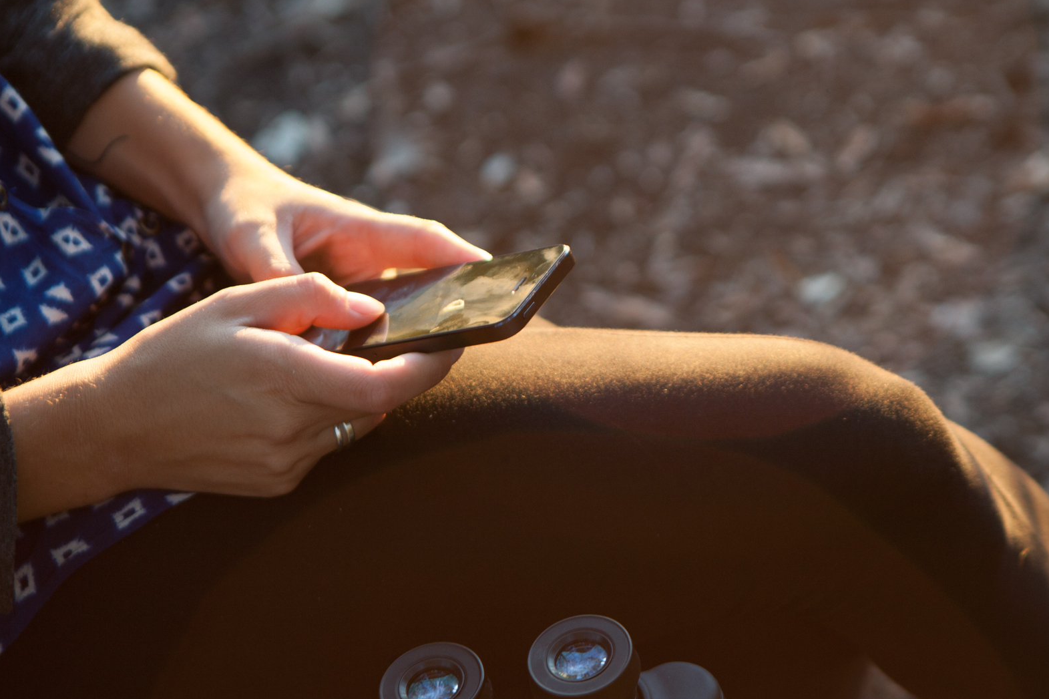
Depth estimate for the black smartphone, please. 0.639 m
